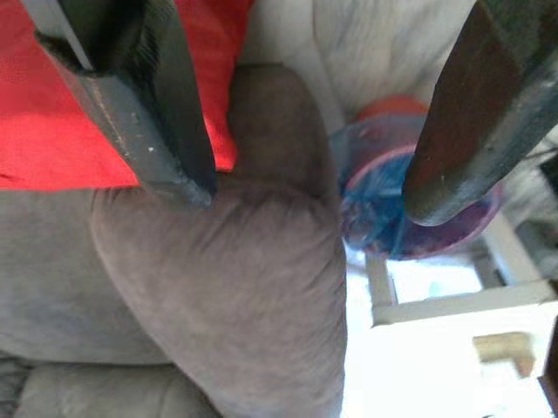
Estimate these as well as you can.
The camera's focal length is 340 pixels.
From the viewpoint of this photo, the point at 306,125 is 0.440 m away.
The z-distance from the camera to the point at 306,131 is 0.428 m.
The estimated depth of the point at 274,402 from the camera is 0.443 m.
Looking at the point at 274,297 and the point at 172,141, the camera sits closer to the point at 172,141.
